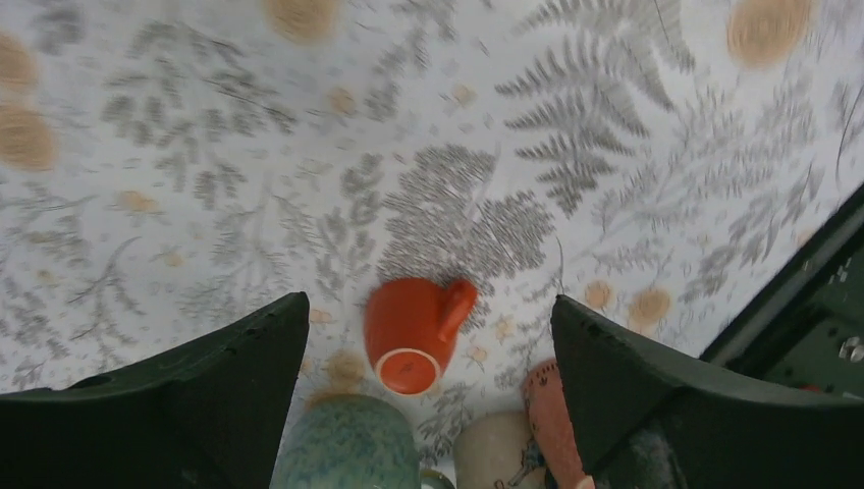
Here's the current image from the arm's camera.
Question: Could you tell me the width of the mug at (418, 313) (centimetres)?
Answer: ~6.3 cm

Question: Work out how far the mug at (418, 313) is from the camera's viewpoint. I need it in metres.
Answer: ~0.264 m

